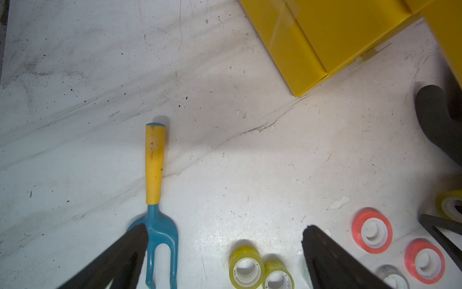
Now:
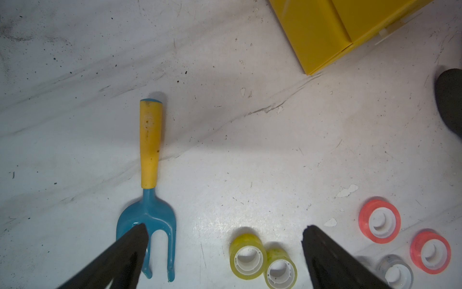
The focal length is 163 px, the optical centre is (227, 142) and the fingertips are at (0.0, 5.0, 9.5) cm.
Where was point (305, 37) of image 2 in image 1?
[290, 66]
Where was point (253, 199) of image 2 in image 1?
[250, 212]
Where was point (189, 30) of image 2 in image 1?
[189, 61]
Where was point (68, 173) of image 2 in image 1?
[80, 191]
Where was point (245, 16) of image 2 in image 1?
[238, 47]
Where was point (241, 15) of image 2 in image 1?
[235, 46]
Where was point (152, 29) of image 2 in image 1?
[157, 61]
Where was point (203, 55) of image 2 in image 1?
[202, 82]
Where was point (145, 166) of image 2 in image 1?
[150, 183]
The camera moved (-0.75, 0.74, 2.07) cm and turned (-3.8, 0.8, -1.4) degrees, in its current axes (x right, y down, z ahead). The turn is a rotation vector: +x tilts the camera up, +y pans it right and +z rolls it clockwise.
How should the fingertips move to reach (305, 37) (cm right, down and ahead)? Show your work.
In image 1: (290, 66)
Lens distortion: small
With the camera's turn undone = (290, 66) rotated by (3.8, -0.8, 1.4) degrees = (291, 54)
Shift in y = 54 − 37 = 17 px
Pixels from centre = 54 − 142 = -88 px
Depth = (focal length × move down − pixels from centre × move ahead) / shift = (163 × 0.74 − (-88) × 2.07) / 17 = (120.62 − (-182.16)) / 17 = 302.78 / 17 = 17.8 cm
Right of the camera ≈ 8.6 cm
Down from the camera ≈ -10.8 cm
Offset = (right, down, depth) − fingertips = (8.6, -10.8, 17.8) − (0.0, 5.0, 9.5) = (8.6, -15.8, 8.3) cm
Between the fingers? no
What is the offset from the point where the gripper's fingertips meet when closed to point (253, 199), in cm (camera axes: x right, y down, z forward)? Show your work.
In image 1: (250, 212)
Lens distortion: small
With the camera's turn undone = (250, 212) rotated by (3.8, -0.8, 1.4) degrees = (246, 200)
Shift in x = 246 − 253 = -7 px, too small to triangulate
Depth ≈ 22.1 cm
Right of the camera ≈ 3.6 cm
Down from the camera ≈ 7.3 cm
Offset = (right, down, depth) − fingertips = (3.6, 7.3, 22.1) − (0.0, 5.0, 9.5) = (3.6, 2.3, 12.6) cm
Between the fingers? no
